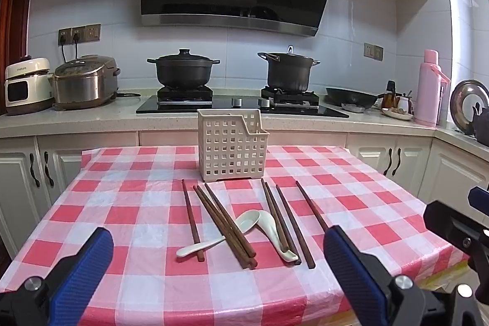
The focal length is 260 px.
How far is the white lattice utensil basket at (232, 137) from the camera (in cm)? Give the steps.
Real size ~ 15.0 cm
Opposite edges: (199, 145), (267, 144)
Size in pixels = sqrt((267 - 199)**2 + (145 - 144)**2) = 68 px
Distance from the camera = focal length * real size / size in pixels = 260 * 15.0 / 68 = 57.4 cm
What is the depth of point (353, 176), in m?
0.61
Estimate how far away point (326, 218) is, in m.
0.43
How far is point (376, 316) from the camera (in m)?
0.06
